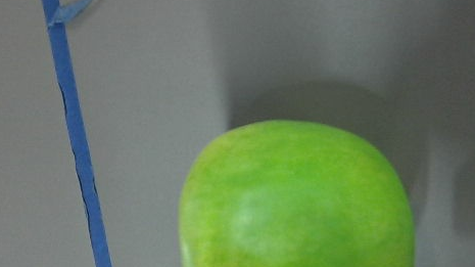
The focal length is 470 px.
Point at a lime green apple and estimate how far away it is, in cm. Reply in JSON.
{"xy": [297, 228], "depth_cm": 12.6}
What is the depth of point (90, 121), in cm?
22.3
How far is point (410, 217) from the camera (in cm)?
14.7
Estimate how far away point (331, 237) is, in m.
0.126
